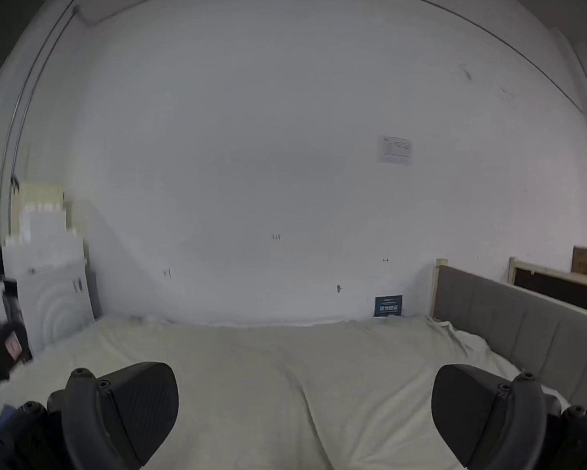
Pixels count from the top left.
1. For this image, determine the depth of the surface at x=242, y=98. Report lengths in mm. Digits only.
1150
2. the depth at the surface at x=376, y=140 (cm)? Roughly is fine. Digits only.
118
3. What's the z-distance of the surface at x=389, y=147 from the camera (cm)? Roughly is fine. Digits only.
119
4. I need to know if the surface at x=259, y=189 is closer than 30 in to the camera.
Nope
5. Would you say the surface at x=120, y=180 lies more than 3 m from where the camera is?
Nope
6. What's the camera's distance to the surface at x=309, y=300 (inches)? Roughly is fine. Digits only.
47
